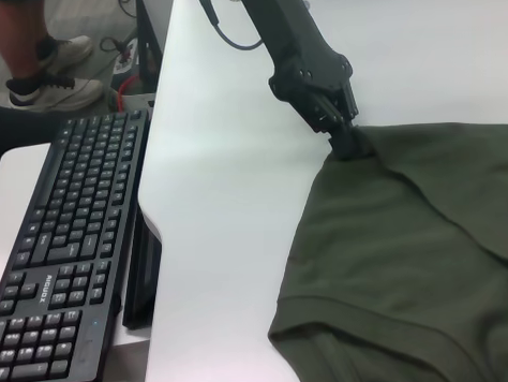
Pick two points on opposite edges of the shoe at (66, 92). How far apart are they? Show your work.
True size ~ 28.3 cm
Edges: (10, 92), (102, 92)
Apparent size = 102 - 10 = 92 px
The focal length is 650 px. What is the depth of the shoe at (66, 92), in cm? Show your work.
Distance from the camera = focal length * true size / apparent size = 650 * 28.3 / 92 = 199.9 cm
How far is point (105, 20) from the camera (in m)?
2.320
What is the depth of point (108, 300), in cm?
63.1
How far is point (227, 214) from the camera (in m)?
0.452
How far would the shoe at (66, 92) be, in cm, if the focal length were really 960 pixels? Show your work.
Distance from the camera = focal length * true size / apparent size = 960 * 28.3 / 92 = 295.3 cm
